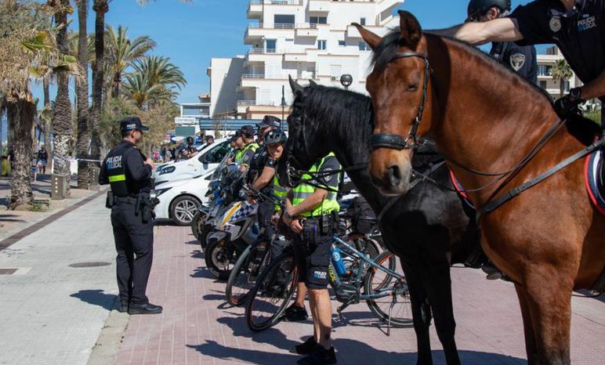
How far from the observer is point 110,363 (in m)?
6.46

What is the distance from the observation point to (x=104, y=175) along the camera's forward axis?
853cm

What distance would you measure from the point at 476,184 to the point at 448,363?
203 cm

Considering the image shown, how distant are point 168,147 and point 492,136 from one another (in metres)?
52.8

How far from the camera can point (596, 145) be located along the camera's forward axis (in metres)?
3.59

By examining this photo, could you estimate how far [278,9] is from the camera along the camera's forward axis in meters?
75.3

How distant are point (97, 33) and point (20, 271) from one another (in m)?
21.7

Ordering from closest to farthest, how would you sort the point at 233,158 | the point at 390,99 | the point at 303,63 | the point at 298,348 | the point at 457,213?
1. the point at 390,99
2. the point at 457,213
3. the point at 298,348
4. the point at 233,158
5. the point at 303,63

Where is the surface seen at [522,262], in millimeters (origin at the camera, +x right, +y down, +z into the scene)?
(1062, 388, 3499)

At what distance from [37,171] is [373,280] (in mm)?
37895

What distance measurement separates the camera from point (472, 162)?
367cm

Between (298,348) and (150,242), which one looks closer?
(298,348)

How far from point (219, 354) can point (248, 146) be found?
20.8ft

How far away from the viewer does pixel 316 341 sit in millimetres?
6576

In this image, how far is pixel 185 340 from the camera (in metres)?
7.30

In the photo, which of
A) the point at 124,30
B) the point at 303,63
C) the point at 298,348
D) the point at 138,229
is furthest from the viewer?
the point at 303,63

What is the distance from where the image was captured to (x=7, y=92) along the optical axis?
15614 mm

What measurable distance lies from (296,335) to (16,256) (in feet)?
23.5

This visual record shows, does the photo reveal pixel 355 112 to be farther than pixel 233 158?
No

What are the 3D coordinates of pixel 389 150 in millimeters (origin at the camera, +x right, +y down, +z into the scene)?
(386, -142, 3201)

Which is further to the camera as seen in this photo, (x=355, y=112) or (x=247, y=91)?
(x=247, y=91)

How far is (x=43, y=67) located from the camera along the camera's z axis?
19.5 metres

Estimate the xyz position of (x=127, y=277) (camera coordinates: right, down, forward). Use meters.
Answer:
(-2.13, 1.16, 8.61)
